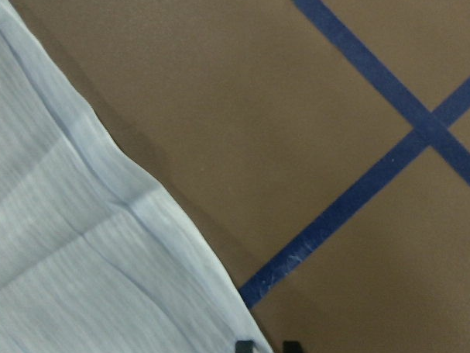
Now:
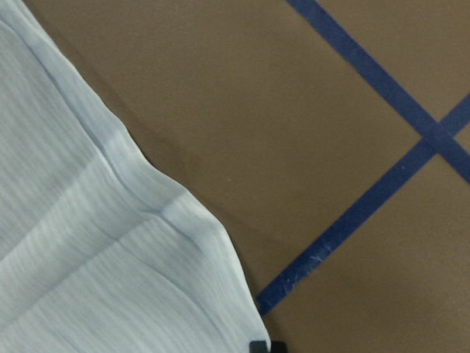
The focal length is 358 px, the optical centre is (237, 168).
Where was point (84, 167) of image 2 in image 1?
[46, 151]
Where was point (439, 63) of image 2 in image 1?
[432, 48]
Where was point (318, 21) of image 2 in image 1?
[303, 1]
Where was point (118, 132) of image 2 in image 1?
[84, 114]
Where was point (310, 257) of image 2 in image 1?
[289, 256]
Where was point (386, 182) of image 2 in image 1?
[374, 176]
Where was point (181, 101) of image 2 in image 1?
[154, 83]
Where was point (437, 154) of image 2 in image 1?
[430, 146]
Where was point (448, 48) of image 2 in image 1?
[442, 33]
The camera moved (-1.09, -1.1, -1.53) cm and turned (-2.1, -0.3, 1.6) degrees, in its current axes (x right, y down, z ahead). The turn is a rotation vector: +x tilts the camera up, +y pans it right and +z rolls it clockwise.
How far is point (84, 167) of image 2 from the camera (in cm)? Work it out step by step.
Match in image 1: (46, 151)
Lens distortion: small
Corrected for the turn = (46, 151) rotated by (2.1, 0.3, -1.6) degrees = (47, 143)
Disparity in x = 47 − 84 = -37 px
Pixels from centre = 47 − 237 = -190 px
Depth = (focal length × move right − pixels from centre × move ahead) ÷ disparity = (358 × (-1.09) − (-190) × (-1.53)) ÷ (-37) = (-390.22 − 290.7) ÷ (-37) = -680.92 ÷ (-37) = 18.4 cm
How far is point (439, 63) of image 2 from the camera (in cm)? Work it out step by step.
Match in image 1: (432, 48)
Lens distortion: small
Corrected for the turn = (432, 48) rotated by (2.1, 0.3, -1.6) degrees = (433, 27)
Disparity in y = 27 − 63 = -36 px
Pixels from centre = 27 − 168 = -141 px
Depth = (focal length × move down − pixels from centre × move ahead) ÷ disparity = (358 × (-1.1) − (-141) × (-1.53)) ÷ (-36) = (-393.8 − 215.73) ÷ (-36) = -609.53 ÷ (-36) = 16.9 cm
